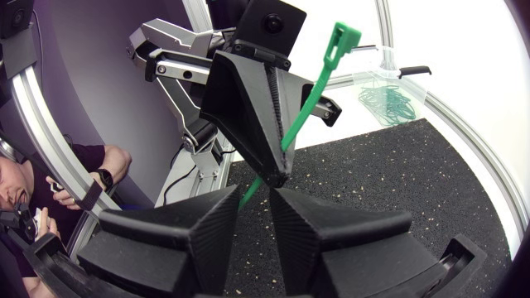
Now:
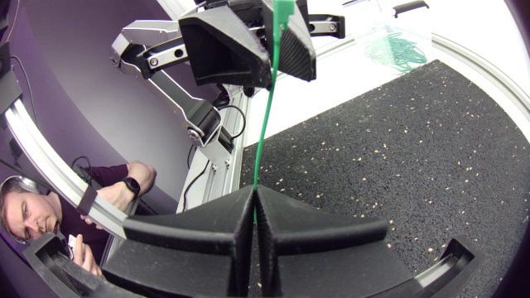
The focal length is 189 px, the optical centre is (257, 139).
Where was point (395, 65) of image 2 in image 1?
[385, 116]
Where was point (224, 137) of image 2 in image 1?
[216, 150]
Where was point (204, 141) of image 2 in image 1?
[196, 150]
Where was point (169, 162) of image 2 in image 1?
[143, 153]
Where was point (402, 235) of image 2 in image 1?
hidden
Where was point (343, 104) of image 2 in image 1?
[331, 143]
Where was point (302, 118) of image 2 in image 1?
hidden
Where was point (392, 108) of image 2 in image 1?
[374, 155]
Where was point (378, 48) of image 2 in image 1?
[373, 95]
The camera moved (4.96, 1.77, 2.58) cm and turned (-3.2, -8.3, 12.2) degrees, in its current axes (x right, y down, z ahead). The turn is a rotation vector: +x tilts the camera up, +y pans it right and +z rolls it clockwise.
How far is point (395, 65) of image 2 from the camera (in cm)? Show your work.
Match in image 1: (385, 116)
Lens distortion: too large to triangulate
Depth ≈ 33.6 cm
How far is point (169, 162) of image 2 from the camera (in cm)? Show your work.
Match in image 1: (143, 153)
Lens distortion: too large to triangulate
Depth ≈ 159.0 cm
